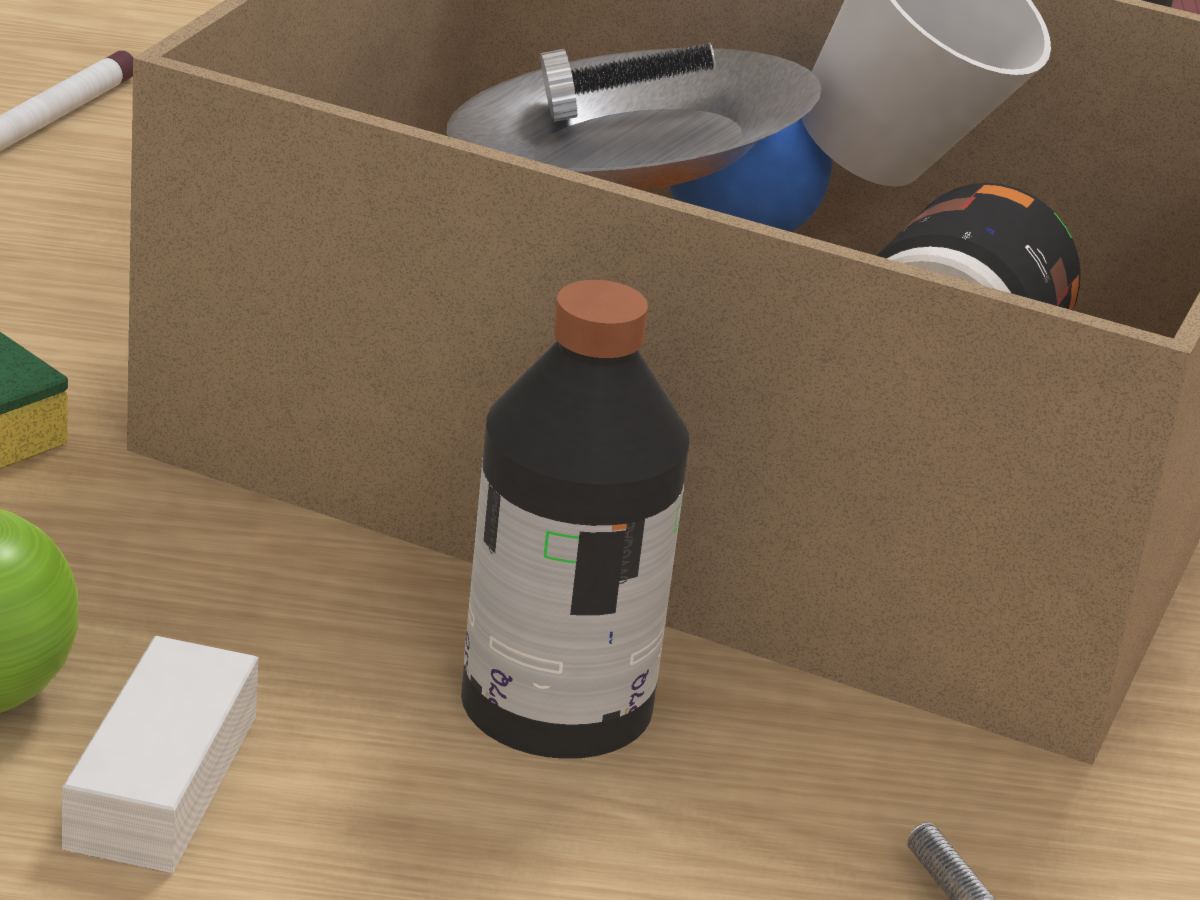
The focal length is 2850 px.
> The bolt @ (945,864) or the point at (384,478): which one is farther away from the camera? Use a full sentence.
Between the bolt @ (945,864) and the point at (384,478), the one lying at greater depth is the point at (384,478).
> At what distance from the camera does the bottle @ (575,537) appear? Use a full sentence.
The photo places the bottle @ (575,537) at a depth of 948 mm.
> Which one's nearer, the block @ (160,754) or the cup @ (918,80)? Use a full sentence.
Of the block @ (160,754) and the cup @ (918,80), the lower depth value goes to the block.
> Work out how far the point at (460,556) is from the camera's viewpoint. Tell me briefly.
The point at (460,556) sits 1096 mm from the camera.
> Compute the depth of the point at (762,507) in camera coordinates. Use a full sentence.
Along the camera's viewing axis, the point at (762,507) is 1030 mm out.
